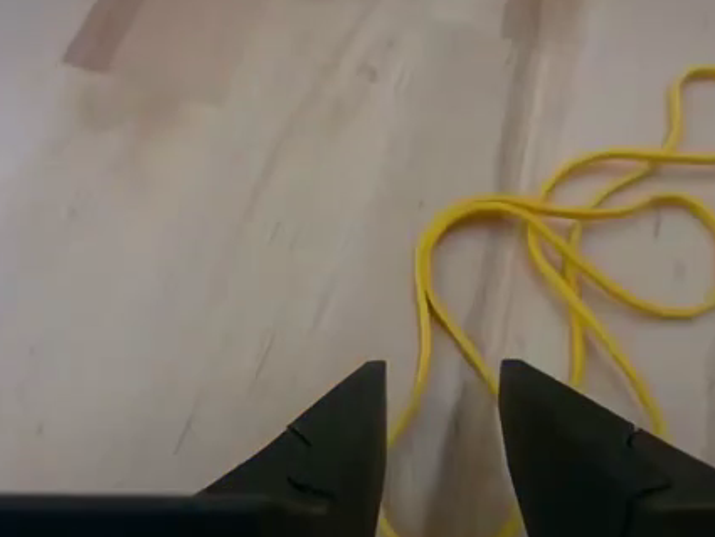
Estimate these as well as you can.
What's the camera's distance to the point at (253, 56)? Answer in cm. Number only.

15.0

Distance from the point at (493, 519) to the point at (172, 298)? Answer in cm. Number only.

8.3

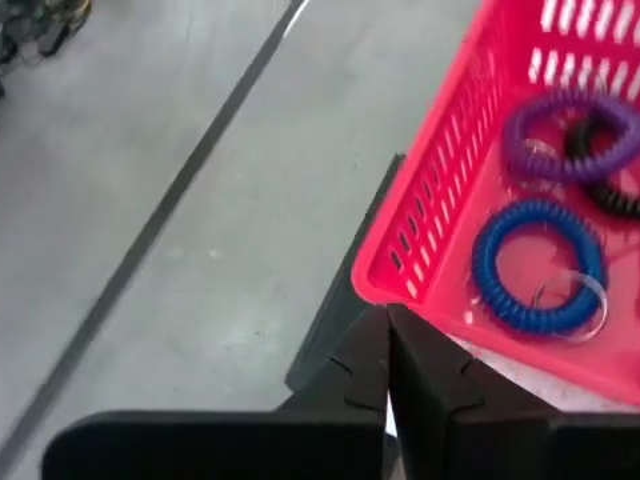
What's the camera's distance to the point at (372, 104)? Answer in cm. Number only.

148.9

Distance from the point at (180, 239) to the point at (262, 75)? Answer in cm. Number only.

72.6

